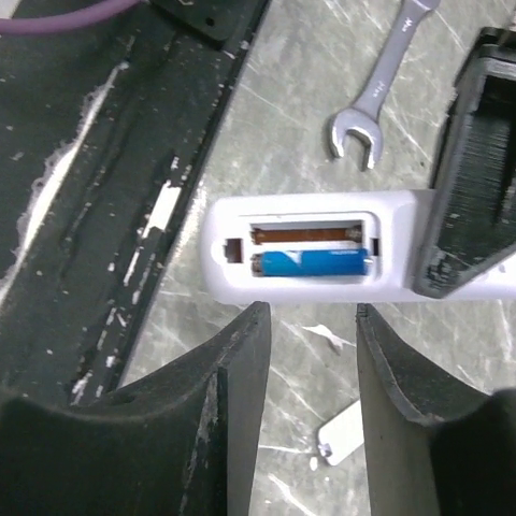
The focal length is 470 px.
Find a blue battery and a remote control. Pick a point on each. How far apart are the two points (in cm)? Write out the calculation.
Blue battery: at (314, 263), depth ≈ 18.1 cm
Remote control: at (397, 247), depth ≈ 17.8 cm
Difference across the image ≈ 3.2 cm
Depth difference = 18.1 - 17.8 = 0.3 cm
Straight-line distance = √(difference across the image² + depth difference²) = √(3.2² + 0.3²) = 3.2 cm
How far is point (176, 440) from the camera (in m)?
0.060
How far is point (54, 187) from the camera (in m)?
0.252
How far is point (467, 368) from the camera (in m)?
0.396
